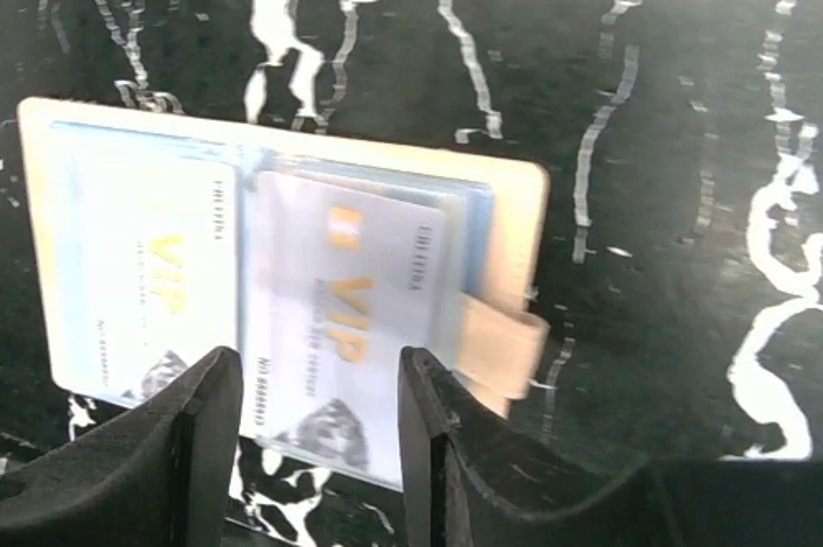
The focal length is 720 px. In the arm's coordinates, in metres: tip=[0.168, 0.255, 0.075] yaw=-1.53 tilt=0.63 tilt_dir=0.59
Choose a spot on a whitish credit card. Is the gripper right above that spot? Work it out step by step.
Whitish credit card: at (343, 292)
Going straight down, the gripper lands at: (384, 286)
Offset right in the picture: about -0.012 m
Offset up in the picture: about -0.004 m
Picture right, in the arm's axes = (cos(yaw), sin(yaw)) = (cos(-1.53), sin(-1.53)) = (0.041, -0.999)
Picture up, in the arm's axes = (-sin(yaw), cos(yaw)) = (0.999, 0.041)
Move = offset right * picture right + offset up * picture up = -0.012 * (0.041, -0.999) + (-0.004) * (0.999, 0.041) = (-0.004, 0.012) m
Goal = tip + move = (0.168, 0.255) + (-0.004, 0.012) = (0.164, 0.267) m
Distance to move = sqrt((-0.004)^2 + 0.012^2) = 0.013 m
Lined up (within 0.02 m)? 0.013 < 0.02, so yes
